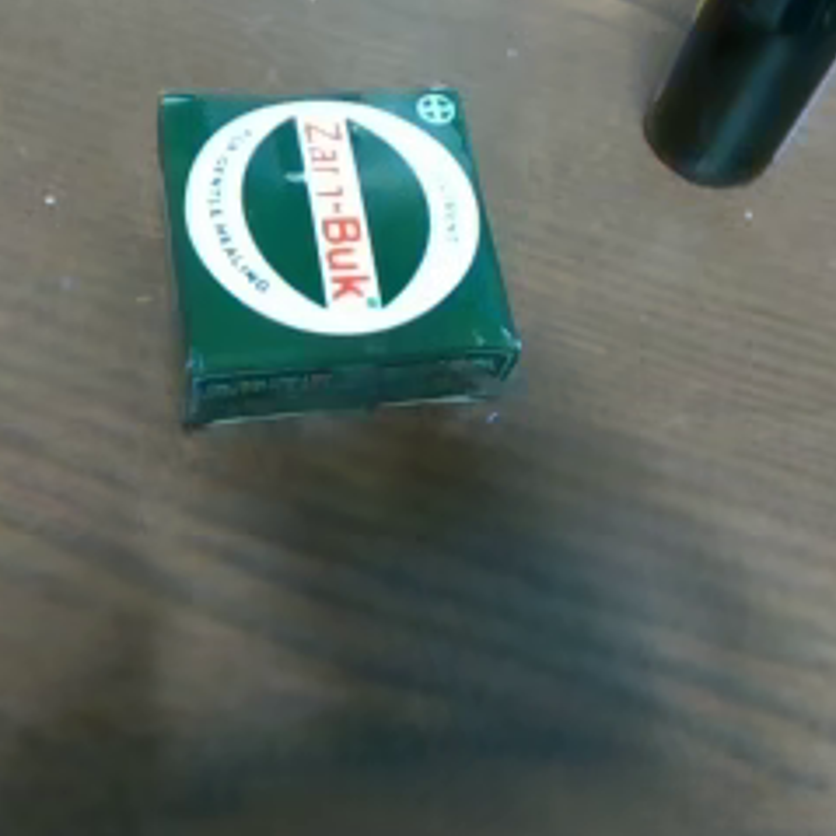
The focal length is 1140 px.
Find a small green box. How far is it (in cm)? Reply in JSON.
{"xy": [341, 299], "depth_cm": 20.6}
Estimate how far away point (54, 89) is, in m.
0.256
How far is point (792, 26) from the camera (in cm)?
23.4
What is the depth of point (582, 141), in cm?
27.4
